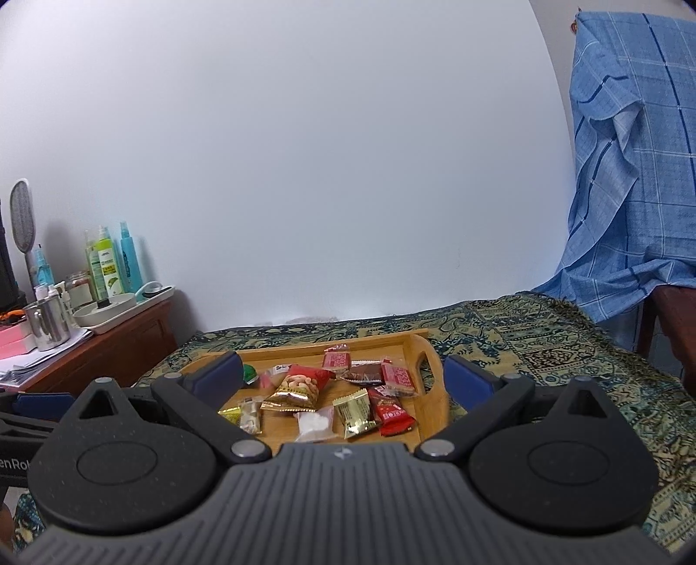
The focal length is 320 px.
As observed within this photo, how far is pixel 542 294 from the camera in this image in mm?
606

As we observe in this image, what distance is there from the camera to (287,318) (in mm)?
769

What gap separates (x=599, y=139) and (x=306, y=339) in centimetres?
73.8

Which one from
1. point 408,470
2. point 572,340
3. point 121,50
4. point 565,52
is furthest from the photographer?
point 121,50

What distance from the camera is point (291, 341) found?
0.594 m

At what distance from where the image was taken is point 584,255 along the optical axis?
575 mm

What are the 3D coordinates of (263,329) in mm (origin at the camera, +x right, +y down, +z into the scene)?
(-178, 117, 698)

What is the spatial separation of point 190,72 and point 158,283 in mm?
573

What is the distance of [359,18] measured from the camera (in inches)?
22.77

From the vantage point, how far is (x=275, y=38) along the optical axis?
1.994ft

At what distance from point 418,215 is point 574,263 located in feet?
1.243

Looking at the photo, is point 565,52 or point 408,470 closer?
point 408,470

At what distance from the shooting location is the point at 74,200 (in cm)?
76.8

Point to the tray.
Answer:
(429, 361)

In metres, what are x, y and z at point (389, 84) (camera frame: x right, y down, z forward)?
(0.098, -0.420, 0.615)

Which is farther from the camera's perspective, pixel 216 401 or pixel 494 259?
pixel 494 259

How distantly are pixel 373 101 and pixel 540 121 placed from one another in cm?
39.2

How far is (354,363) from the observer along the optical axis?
44.5cm
